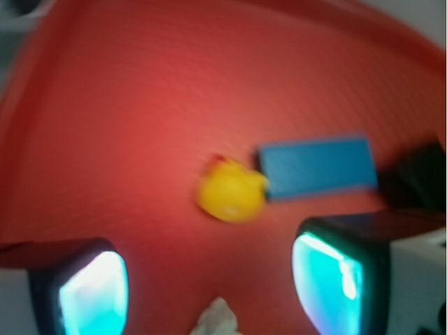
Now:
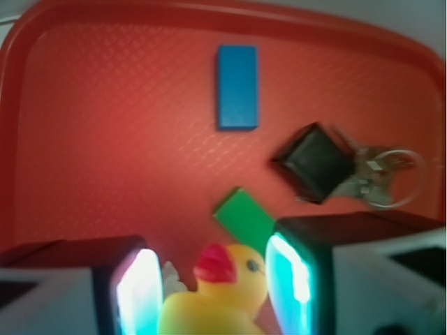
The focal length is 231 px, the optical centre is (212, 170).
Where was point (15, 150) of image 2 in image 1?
[30, 115]
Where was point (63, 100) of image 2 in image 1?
[107, 65]
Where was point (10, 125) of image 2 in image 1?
[32, 83]
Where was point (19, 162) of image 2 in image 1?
[31, 132]
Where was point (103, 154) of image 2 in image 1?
[144, 138]
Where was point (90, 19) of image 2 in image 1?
out of view
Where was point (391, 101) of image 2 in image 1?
out of view
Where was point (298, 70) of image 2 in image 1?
[391, 81]
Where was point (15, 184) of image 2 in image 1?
[17, 159]
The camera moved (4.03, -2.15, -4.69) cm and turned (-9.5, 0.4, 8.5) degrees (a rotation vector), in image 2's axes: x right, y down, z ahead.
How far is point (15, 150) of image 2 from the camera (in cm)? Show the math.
Same point in image 1: (30, 115)
Lens distortion: too large to triangulate
Depth ≈ 17.0 cm
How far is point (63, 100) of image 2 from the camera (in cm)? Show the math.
Same point in image 1: (107, 65)
Lens distortion: too large to triangulate
Depth ≈ 17.2 cm
